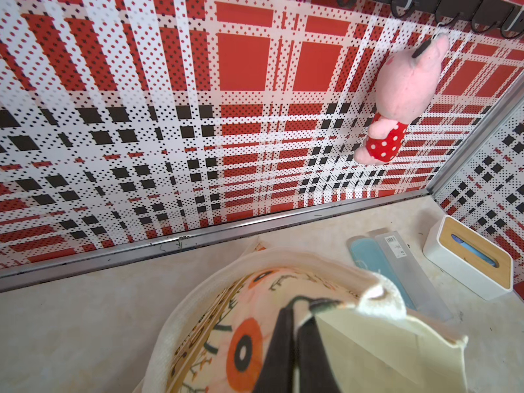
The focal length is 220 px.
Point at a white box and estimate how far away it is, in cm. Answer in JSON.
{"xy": [486, 279], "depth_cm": 51.0}
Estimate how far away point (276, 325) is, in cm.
8.1
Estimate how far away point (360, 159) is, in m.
0.421
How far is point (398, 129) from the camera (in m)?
0.379
